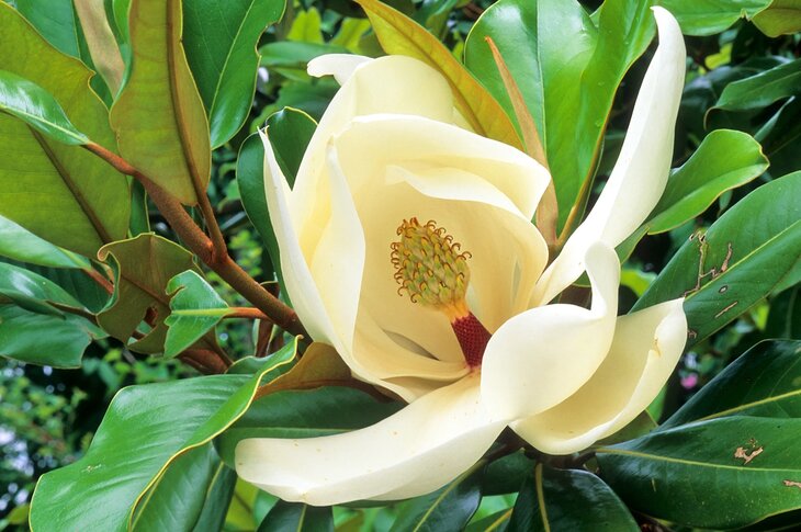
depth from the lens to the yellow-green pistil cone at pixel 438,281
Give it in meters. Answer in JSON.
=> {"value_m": 0.542}
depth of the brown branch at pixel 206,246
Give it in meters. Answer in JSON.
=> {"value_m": 0.529}
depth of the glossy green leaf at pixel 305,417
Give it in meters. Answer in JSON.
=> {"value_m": 0.514}
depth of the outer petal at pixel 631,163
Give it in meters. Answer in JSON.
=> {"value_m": 0.470}
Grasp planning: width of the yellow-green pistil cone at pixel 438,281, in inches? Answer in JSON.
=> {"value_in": 1.2}
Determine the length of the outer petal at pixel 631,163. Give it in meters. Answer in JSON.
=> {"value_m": 0.109}
